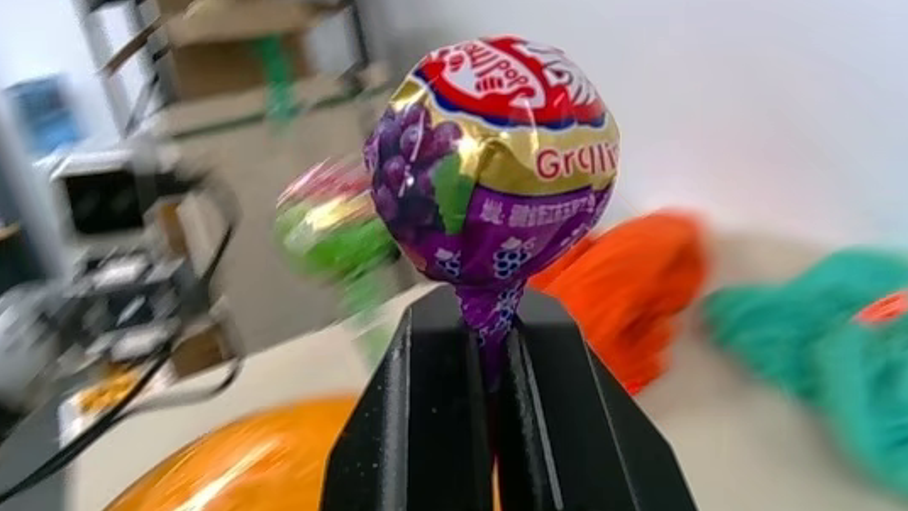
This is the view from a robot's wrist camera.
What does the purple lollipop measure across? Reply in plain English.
To grasp the purple lollipop, the gripper must open about 2.6cm.
